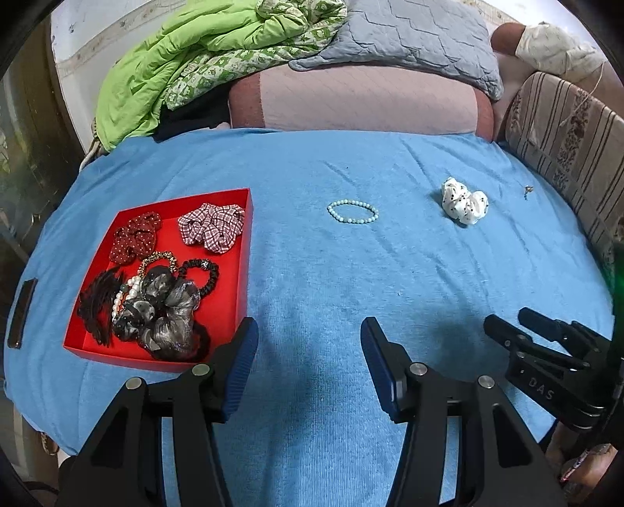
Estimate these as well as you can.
Input: Tell me whether the spot at (445, 282) is closer to the camera than the spot at (346, 372).
Output: No
Input: So how far away from us is the spot at (312, 456) in this picture?
Output: That's 0.147 m.
Input: Assess if the spot at (496, 231) is at a larger distance from the camera than the spot at (433, 273).
Output: Yes
Input: the spot at (512, 323) further from lens than the spot at (306, 197)
Output: No
